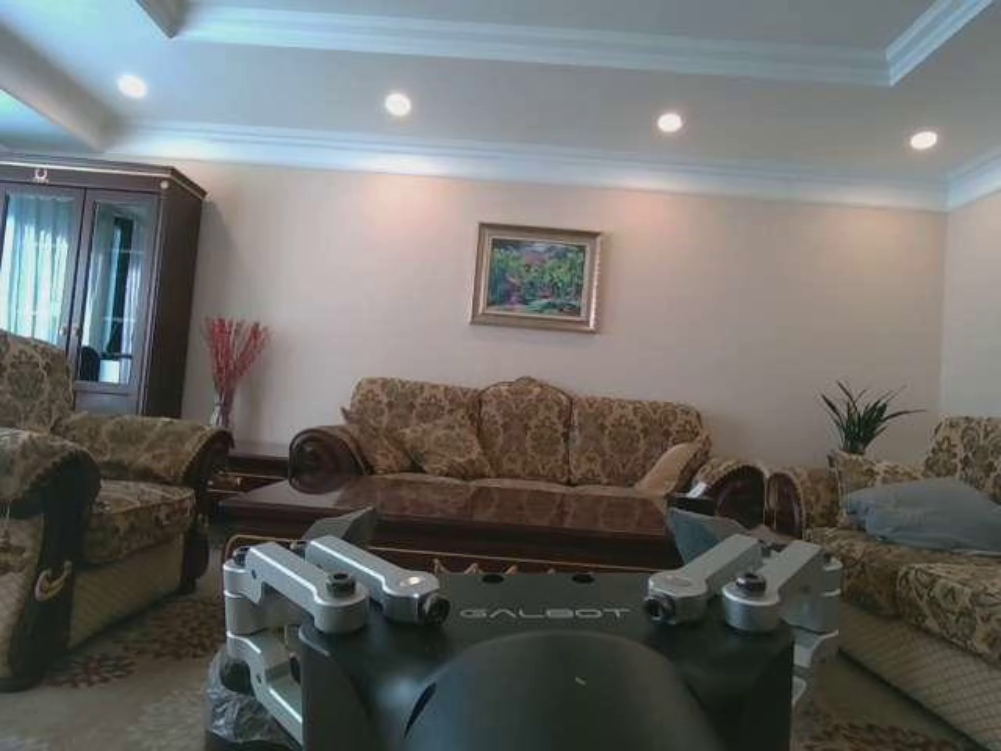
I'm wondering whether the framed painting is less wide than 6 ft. Yep
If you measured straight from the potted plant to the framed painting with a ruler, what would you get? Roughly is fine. 7 ft
